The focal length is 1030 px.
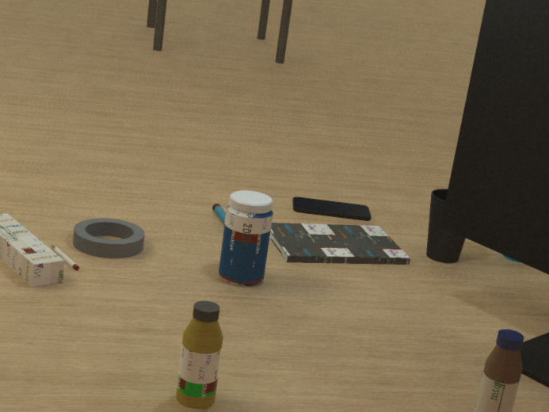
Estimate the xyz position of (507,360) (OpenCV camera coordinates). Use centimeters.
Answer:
(27.0, 17.9, 119.3)

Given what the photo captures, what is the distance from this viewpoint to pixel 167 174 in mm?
2016

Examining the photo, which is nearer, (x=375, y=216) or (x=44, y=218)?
(x=44, y=218)

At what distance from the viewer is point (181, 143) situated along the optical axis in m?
2.236

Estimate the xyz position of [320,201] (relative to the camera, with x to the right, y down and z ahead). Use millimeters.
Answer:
(87, -8, 1960)

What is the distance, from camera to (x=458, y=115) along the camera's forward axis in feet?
9.406

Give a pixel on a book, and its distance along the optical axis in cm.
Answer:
(336, 244), 174.4 cm

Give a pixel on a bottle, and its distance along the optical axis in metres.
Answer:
[200,357], 1.182 metres

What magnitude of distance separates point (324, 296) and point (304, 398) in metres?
0.317

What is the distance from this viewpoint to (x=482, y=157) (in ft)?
4.929

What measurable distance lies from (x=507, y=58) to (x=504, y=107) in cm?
6.9

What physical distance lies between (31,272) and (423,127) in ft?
4.783

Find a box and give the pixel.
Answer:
(20, 249)

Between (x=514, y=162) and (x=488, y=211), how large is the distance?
86 millimetres

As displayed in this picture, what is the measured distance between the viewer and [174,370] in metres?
1.283

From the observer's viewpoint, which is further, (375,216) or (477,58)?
(375,216)

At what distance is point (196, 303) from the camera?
1189 millimetres

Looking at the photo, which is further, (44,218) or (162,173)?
(162,173)

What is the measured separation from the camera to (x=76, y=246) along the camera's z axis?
160.5cm

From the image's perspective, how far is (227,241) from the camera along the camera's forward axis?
154.0cm

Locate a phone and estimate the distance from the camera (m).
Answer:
(331, 208), 1.929 m
